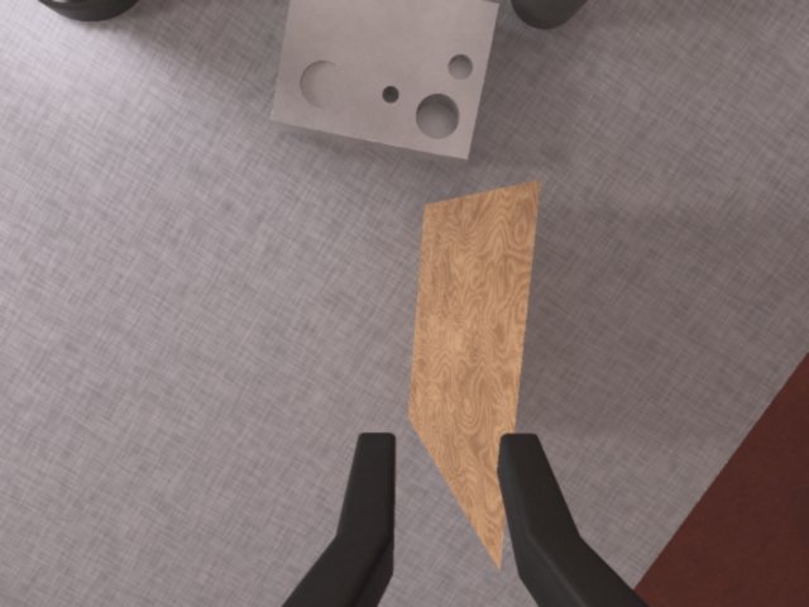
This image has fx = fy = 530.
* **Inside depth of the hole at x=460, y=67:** 0.009 m
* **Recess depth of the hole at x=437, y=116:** 0.022 m
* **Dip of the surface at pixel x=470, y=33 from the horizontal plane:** 0 deg
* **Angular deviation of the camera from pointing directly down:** 7 deg
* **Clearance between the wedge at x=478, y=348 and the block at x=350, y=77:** 0.026 m
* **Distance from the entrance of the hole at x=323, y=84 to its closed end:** 0.003 m
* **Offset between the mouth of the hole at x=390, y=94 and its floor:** 0.016 m
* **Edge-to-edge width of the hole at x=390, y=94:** 0.010 m
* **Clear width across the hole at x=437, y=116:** 0.026 m
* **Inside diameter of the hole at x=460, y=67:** 0.014 m
